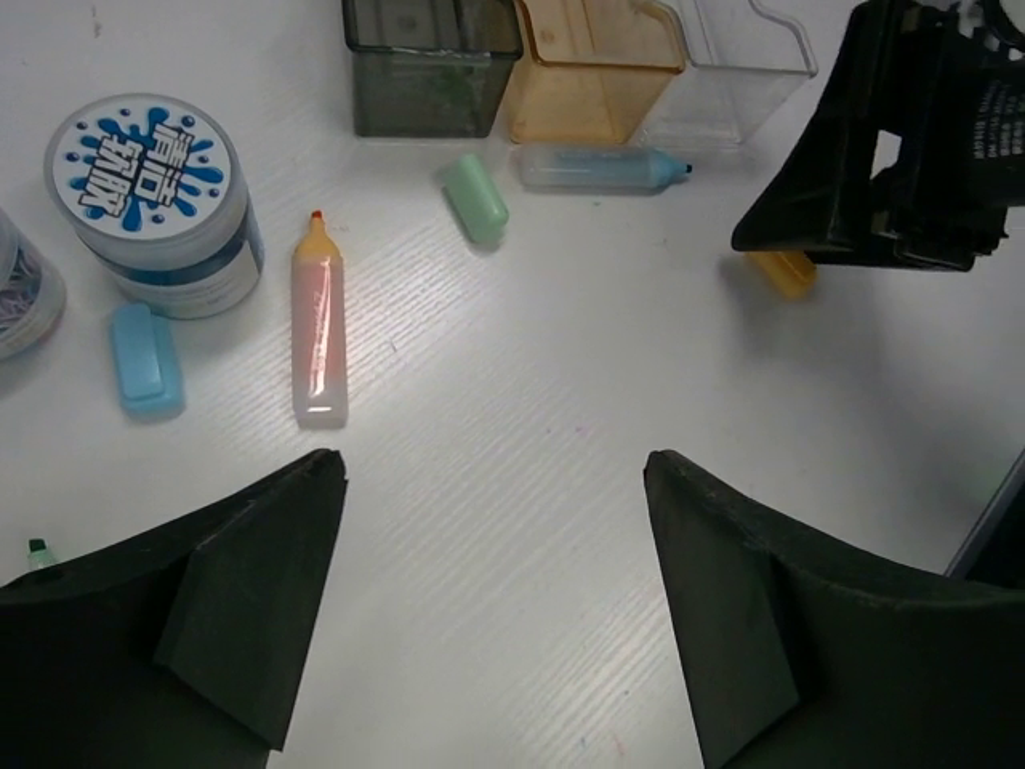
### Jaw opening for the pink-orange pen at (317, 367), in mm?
About 23 mm

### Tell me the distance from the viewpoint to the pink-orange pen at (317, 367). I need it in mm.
About 280 mm

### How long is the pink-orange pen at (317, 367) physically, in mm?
About 104 mm

